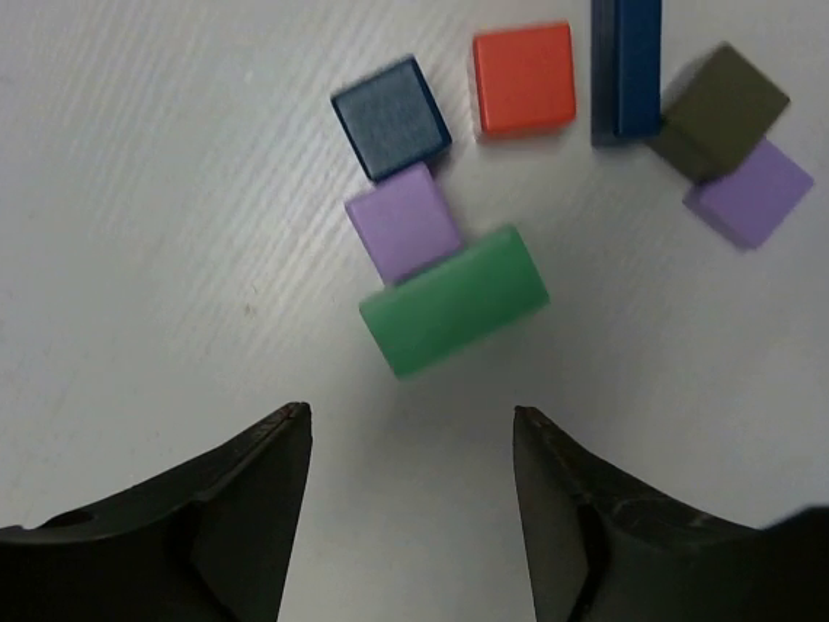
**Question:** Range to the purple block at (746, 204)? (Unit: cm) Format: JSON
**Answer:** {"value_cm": 20}

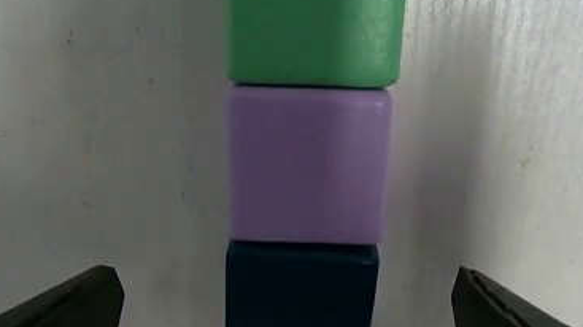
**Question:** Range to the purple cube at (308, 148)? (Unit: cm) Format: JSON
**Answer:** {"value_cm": 11}

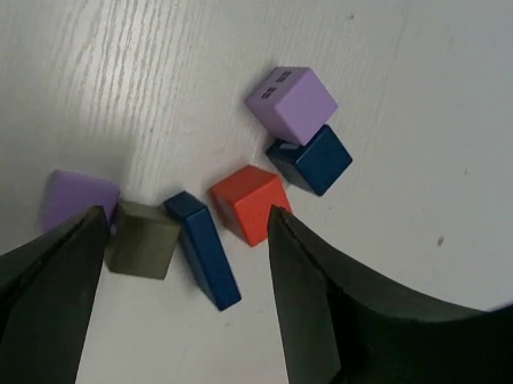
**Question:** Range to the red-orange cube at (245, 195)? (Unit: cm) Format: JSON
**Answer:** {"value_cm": 23}

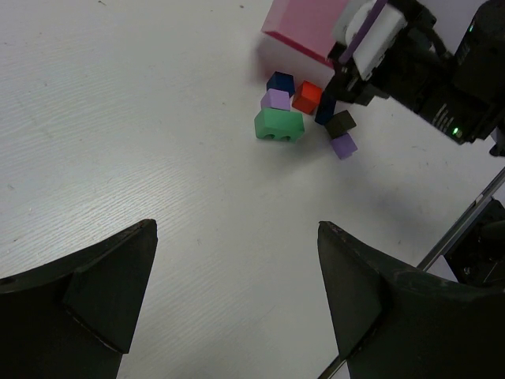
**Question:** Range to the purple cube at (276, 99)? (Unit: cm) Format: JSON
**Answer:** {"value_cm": 41}

